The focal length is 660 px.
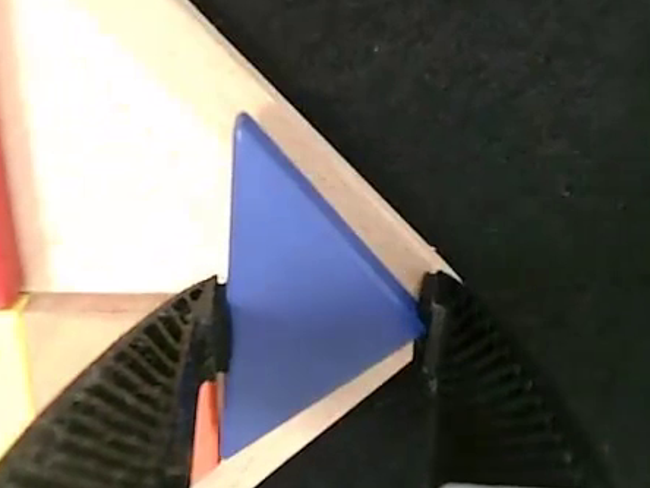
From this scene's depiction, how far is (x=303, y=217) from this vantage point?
0.381 ft

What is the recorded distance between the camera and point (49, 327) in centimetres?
13.1

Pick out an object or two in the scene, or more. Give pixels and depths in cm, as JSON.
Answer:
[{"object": "blue triangle", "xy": [305, 311], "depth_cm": 12.3}]

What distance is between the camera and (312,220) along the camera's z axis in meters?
0.12

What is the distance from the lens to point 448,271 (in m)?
0.13

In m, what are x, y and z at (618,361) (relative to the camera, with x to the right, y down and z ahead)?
(0.063, 0.025, 0.147)

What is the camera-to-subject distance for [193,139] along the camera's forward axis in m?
0.12

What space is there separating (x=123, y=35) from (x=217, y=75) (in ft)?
0.06

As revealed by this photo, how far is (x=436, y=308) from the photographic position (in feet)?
0.38

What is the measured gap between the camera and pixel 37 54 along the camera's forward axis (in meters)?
0.11

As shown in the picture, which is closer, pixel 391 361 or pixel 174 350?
pixel 174 350

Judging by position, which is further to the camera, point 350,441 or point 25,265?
point 350,441

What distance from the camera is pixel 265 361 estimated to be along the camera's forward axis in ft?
0.42

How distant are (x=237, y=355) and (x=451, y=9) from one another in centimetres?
7.4

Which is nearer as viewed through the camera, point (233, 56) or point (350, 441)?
point (233, 56)

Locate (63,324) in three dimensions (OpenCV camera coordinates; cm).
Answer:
(-5.2, 1.6, 13.1)

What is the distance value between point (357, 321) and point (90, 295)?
0.05 meters
